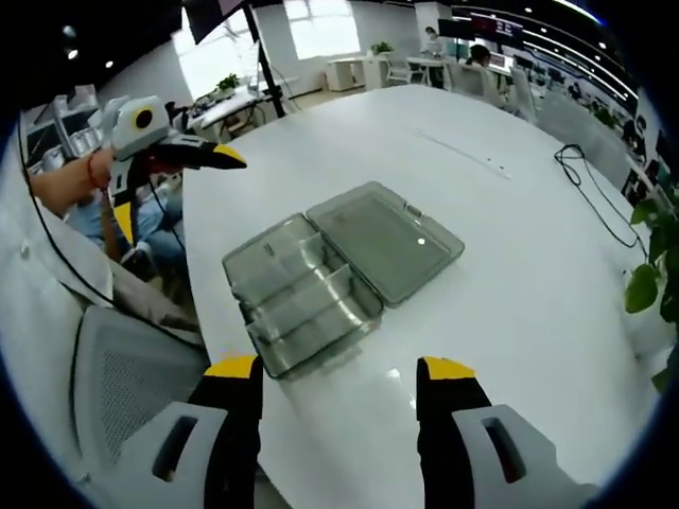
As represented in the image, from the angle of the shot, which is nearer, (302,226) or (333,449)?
(333,449)

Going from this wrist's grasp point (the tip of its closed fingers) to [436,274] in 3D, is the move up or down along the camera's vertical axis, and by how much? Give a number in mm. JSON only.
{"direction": "up", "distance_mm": 48}

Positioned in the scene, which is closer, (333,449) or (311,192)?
(333,449)

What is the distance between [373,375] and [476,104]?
104.6 cm

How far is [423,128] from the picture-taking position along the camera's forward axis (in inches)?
19.06

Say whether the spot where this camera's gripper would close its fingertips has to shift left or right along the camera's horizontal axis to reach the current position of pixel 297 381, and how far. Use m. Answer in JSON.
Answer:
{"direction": "left", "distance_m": 0.046}

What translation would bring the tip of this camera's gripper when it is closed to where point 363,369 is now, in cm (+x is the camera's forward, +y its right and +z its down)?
(6.9, 1.8, 4.3)

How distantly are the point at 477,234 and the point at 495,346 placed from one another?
15.3cm

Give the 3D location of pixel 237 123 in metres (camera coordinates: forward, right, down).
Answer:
(3.163, -1.838, -2.428)

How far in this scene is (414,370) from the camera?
0.610ft

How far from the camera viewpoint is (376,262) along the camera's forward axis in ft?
0.774

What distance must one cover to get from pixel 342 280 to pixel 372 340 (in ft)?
0.223

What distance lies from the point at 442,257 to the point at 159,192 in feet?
4.881

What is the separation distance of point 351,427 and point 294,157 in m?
0.502

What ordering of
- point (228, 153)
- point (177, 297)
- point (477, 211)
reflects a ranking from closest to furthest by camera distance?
point (228, 153), point (477, 211), point (177, 297)

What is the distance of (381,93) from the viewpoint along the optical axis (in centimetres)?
76.0

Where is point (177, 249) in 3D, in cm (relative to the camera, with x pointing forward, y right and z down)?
(79.9, -71.3, -4.4)

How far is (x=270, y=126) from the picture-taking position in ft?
2.164

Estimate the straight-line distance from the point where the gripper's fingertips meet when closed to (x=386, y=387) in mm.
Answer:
89

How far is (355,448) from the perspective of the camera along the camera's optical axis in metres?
0.149

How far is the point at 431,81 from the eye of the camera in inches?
97.37

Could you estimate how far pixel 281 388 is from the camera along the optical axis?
0.629ft

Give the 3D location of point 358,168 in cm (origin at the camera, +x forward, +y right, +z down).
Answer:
(39.4, 3.3, -17.1)

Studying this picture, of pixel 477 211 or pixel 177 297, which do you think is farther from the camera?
pixel 177 297

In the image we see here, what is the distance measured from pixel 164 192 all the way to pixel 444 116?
148.4 cm

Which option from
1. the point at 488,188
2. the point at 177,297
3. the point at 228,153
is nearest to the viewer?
the point at 228,153

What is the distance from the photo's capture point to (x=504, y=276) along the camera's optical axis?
8.77 inches
